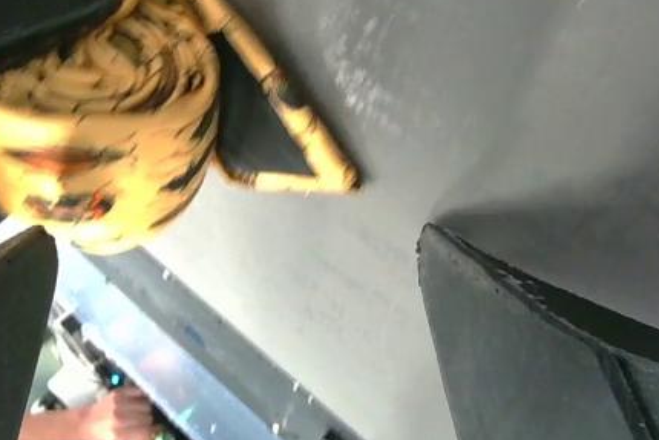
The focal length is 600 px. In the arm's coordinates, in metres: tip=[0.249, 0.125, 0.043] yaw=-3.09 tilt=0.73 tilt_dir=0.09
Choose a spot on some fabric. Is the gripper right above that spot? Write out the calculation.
Fabric: pixel (91, 140)
Spot straight below the gripper: (309, 170)
Offset right in the picture ≈ -0.034 m
Offset up in the picture ≈ 0.021 m
Picture right, in the arm's axes = (cos(yaw), sin(yaw)) = (cos(-3.09), sin(-3.09)) = (-0.999, -0.052)
Picture up, in the arm's axes = (-sin(yaw), cos(yaw)) = (0.052, -0.999)
Move = offset right * picture right + offset up * picture up = -0.034 * (-0.999, -0.052) + 0.021 * (0.052, -0.999) = (0.035, -0.019) m
Target = tip + move = (0.249, 0.125) + (0.035, -0.019) = (0.284, 0.106) m
Length of the move = sqrt(0.035^2 + (-0.019)^2) = 0.040 m
Lined up (within 0.02 m)? 0.040 >= 0.02, so no
